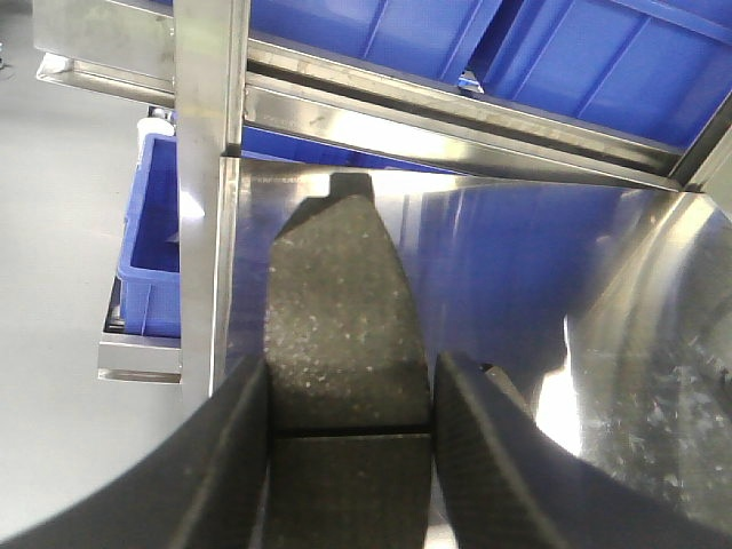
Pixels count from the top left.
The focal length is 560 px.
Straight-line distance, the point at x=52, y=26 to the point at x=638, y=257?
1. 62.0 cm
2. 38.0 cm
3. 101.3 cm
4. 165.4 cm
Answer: 1.
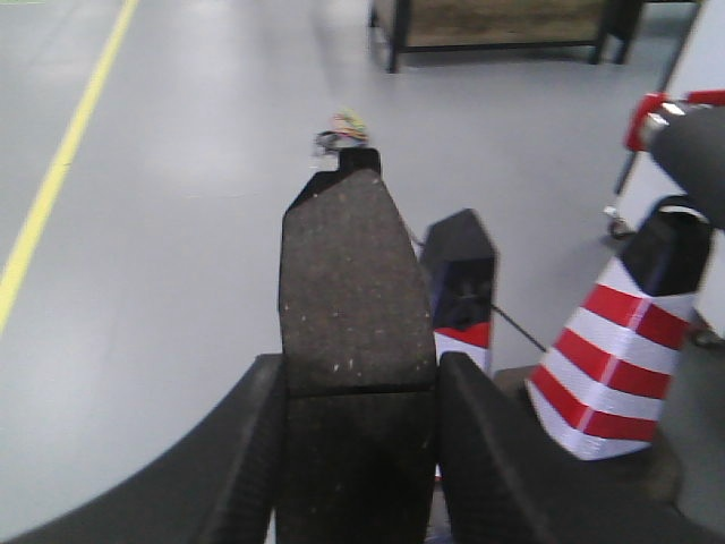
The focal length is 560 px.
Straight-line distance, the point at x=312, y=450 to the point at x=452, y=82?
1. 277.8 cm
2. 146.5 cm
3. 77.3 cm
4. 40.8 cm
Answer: 1.
